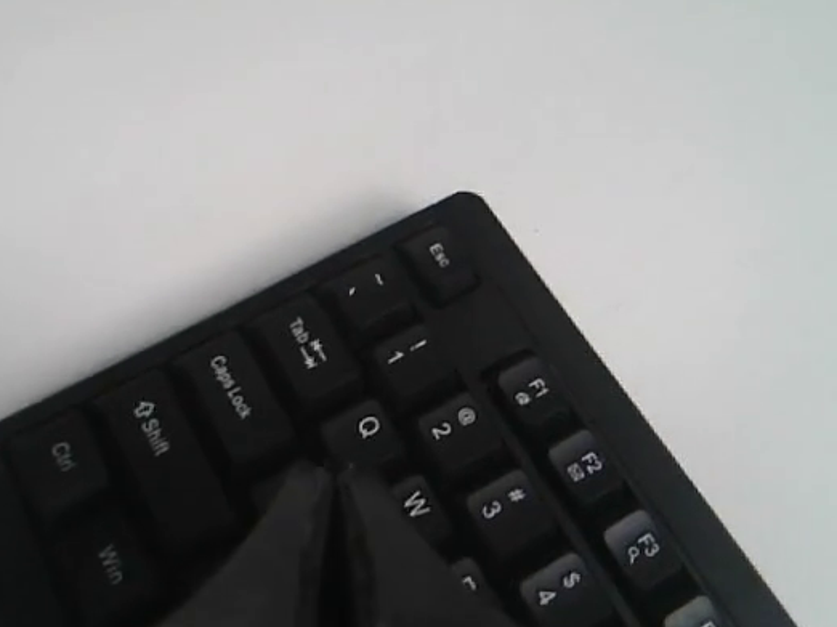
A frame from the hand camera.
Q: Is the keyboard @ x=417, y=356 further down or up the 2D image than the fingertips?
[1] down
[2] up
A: [2]
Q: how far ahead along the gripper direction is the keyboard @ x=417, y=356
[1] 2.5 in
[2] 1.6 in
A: [1]
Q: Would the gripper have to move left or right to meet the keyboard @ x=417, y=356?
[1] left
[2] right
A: [2]
